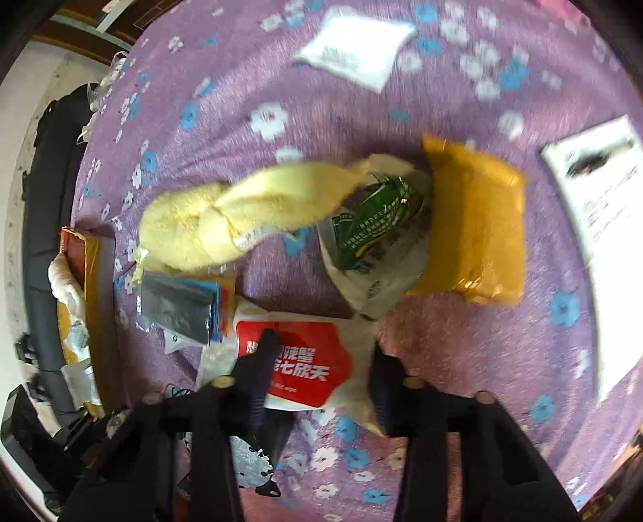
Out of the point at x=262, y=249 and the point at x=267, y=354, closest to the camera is the point at x=267, y=354.
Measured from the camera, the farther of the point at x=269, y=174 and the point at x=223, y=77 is the point at x=223, y=77.
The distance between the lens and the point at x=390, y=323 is 12.8 cm.
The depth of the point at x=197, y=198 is 12.2 cm.
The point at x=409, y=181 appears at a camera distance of 10.6 cm.
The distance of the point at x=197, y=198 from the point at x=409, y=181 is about 11.2 cm.
